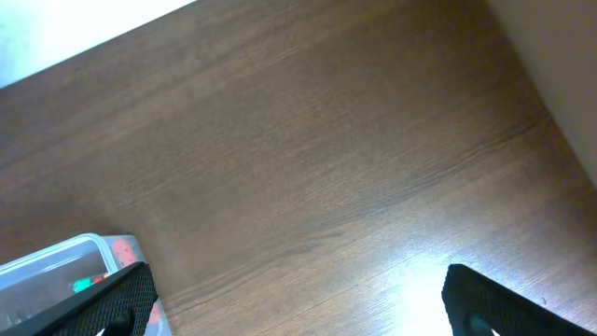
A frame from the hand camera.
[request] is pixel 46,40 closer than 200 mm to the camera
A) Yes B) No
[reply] B) No
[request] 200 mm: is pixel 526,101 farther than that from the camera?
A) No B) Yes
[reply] B) Yes
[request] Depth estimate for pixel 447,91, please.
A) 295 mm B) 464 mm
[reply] B) 464 mm
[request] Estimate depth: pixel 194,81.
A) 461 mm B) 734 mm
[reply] A) 461 mm
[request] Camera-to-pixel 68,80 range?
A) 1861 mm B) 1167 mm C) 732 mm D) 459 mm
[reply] D) 459 mm
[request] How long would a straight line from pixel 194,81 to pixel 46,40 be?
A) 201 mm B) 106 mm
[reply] A) 201 mm
